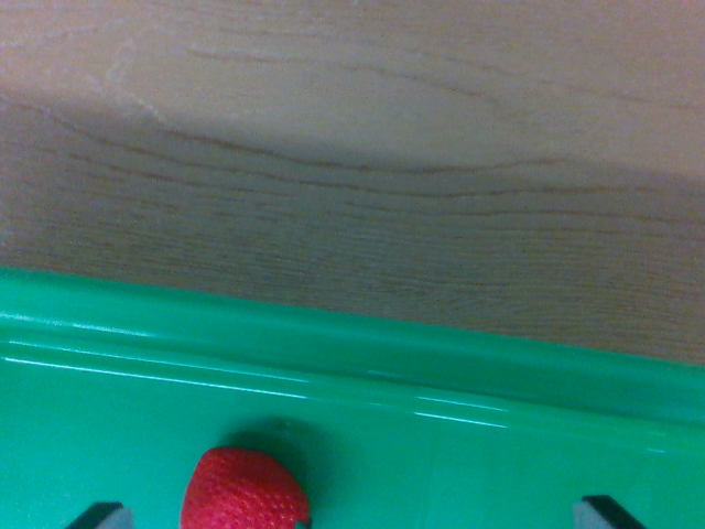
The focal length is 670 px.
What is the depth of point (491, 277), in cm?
27.6
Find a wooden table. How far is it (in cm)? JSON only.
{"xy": [353, 166], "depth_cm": 27.8}
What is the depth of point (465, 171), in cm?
27.8
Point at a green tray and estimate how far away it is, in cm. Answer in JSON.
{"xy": [464, 369], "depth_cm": 14.4}
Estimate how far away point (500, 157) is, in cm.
27.8
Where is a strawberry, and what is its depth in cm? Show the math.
Position in the image: (245, 490)
Endpoints: (187, 487), (302, 487)
Size in the image = 302 - 187 = 115 px
Real size ≈ 4.1 cm
Distance = focal length × real size / size in the image = 670 × 4.1 / 115 = 23.9 cm
